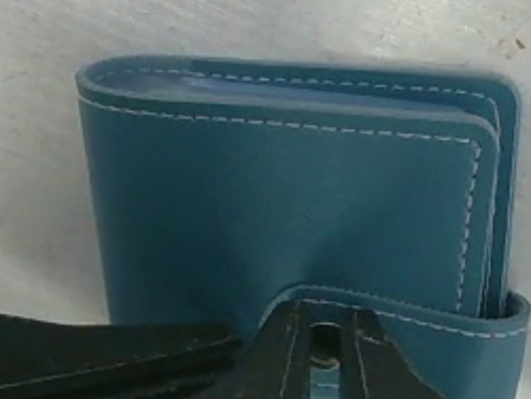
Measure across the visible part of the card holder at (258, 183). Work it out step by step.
Real size ≈ 7.6 cm
Edges: (99, 230), (508, 251)
Apparent size = √((508 - 99)² + (251 - 230)²) = 410 px
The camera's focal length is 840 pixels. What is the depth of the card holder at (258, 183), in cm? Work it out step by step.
Distance = focal length · real size / apparent size = 840 · 7.6 / 410 = 15.6 cm
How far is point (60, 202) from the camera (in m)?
0.175
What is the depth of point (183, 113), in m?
0.141
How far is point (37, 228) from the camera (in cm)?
17.9
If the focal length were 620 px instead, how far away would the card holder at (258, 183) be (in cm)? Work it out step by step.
Distance = focal length · real size / apparent size = 620 · 7.6 / 410 = 11.5 cm
